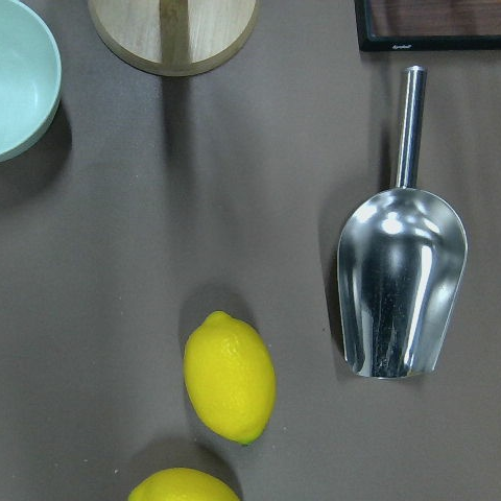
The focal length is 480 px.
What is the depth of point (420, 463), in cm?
37.6
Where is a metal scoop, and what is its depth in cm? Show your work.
Position in the image: (403, 242)
Edges: (356, 211), (466, 242)
Size in the image = √((466 - 356)² + (242 - 211)²) = 114 px
Actual size ≈ 8.5 cm
Depth = focal length × actual size / size in the image = 480 × 8.5 / 114 = 35.8 cm
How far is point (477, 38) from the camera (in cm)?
41.8
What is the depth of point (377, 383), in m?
0.384
